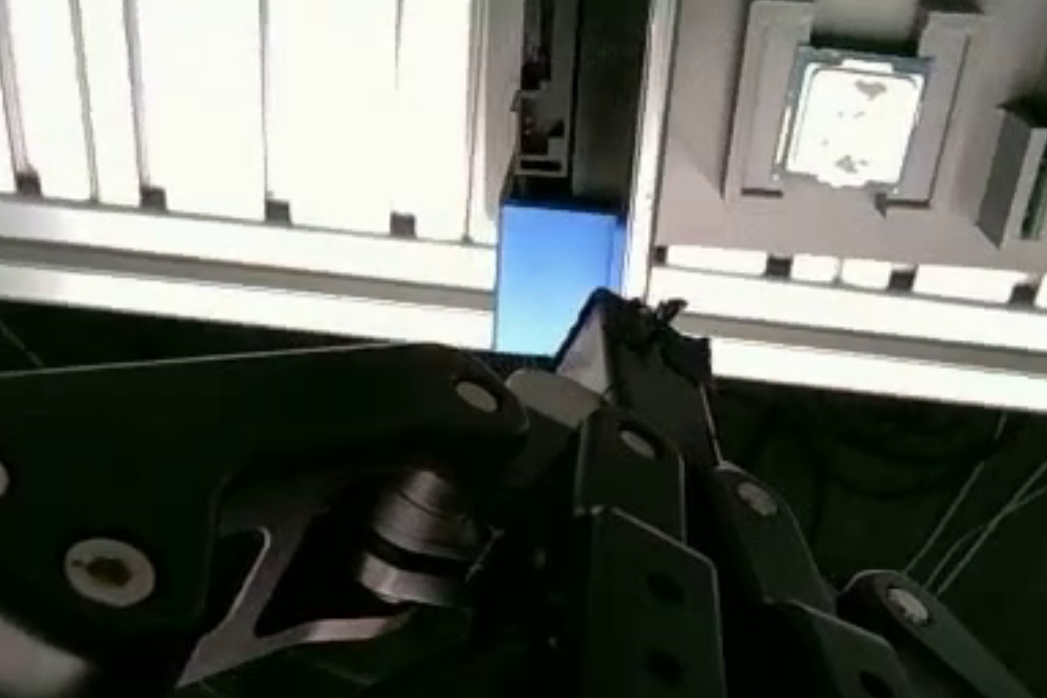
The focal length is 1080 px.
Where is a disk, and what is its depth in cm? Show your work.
Pixel: (554, 279)
Edge pixels: (497, 275), (616, 286)
Apparent size = sqrt((616 - 497)**2 + (286 - 275)**2) = 120 px
True size ~ 2.0 cm
Distance = focal length * true size / apparent size = 1080 * 2.0 / 120 = 18.0 cm
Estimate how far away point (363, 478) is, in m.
0.105
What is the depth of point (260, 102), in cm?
31.8
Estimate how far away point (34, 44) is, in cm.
31.2
